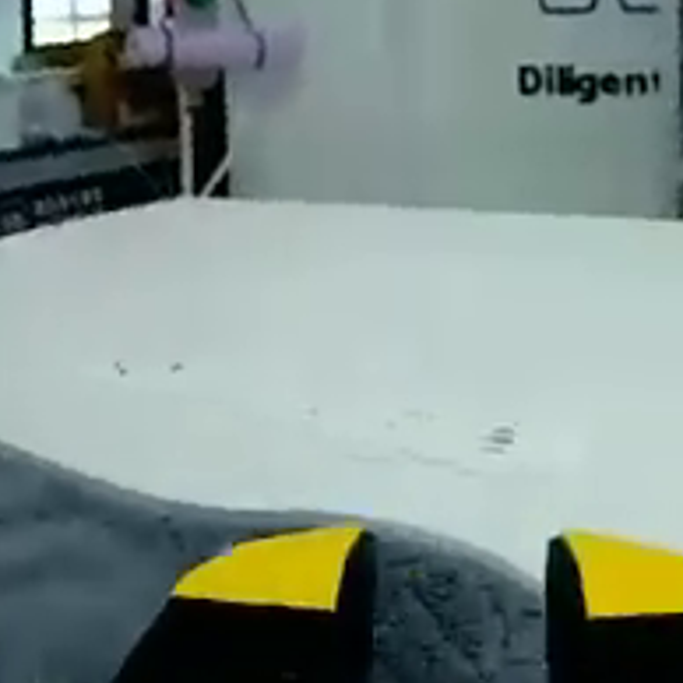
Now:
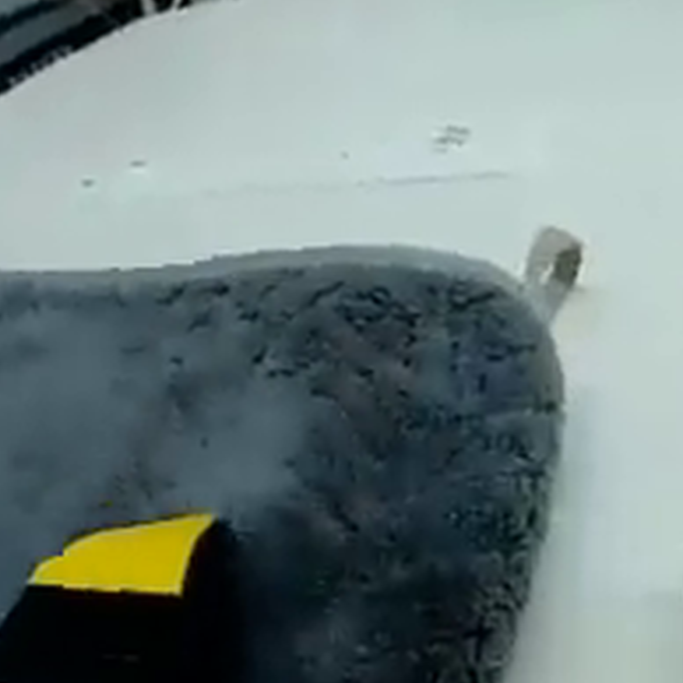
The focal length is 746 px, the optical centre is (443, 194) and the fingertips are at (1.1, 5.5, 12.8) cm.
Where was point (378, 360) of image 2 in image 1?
[443, 648]
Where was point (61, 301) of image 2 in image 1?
[110, 518]
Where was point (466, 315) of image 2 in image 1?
[517, 618]
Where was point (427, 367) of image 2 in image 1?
[485, 665]
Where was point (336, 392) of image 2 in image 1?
[400, 665]
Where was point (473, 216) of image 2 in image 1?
[513, 519]
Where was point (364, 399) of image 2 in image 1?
[427, 682]
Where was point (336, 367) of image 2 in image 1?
[403, 642]
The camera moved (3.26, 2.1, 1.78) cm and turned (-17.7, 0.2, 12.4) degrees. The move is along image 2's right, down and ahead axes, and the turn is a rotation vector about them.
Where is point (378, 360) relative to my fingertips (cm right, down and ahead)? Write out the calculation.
Match in image 1: (443, 648)
Lens distortion: too large to triangulate
Estimated depth ≈ 14.5 cm
Right of the camera = (x - centre x) · depth / focal length = (378 - 443) · 14.5 / 746 = -1.3 cm
Down from the camera = (y - centre y) · depth / focal length = (360 - 194) · 14.5 / 746 = 3.2 cm
From the fingertips = (right, down, depth) - fingertips = (-1.3, 3.2, 14.5) - (1.1, 5.5, 12.8) = (-2.4, -2.3, 1.7) cm
Is that point where the fingertips would close? no
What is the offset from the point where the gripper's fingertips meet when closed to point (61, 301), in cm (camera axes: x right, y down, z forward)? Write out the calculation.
Match in image 1: (110, 518)
Lens distortion: too large to triangulate
Estimated depth ≈ 19.5 cm
Right of the camera ≈ -11.1 cm
Down from the camera ≈ 3.1 cm
From the fingertips = (right, down, depth) - fingertips = (-11.1, 3.1, 19.5) - (1.1, 5.5, 12.8) = (-12.2, -2.4, 6.7) cm
Is that point where the fingertips would close? no
